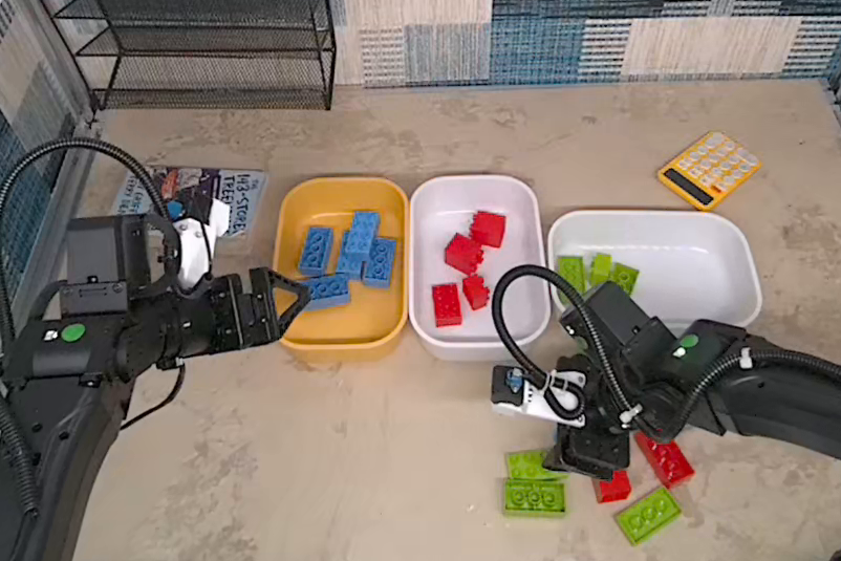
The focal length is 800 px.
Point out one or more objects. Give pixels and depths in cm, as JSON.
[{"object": "large red lego brick", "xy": [466, 255], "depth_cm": 101.7}, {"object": "red lego brick tall", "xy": [488, 229], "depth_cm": 103.9}, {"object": "red lego brick flat", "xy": [451, 301], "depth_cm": 97.5}, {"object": "green lego plate", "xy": [651, 514], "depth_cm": 82.9}, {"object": "green lego plate hollow", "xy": [521, 499], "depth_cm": 83.1}, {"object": "yellow calculator", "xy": [710, 167], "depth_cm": 112.6}]
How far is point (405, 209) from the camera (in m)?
1.015
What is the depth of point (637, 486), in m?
0.848
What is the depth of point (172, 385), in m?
0.676
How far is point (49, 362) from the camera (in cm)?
53.1
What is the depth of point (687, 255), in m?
1.022
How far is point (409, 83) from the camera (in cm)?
126.5
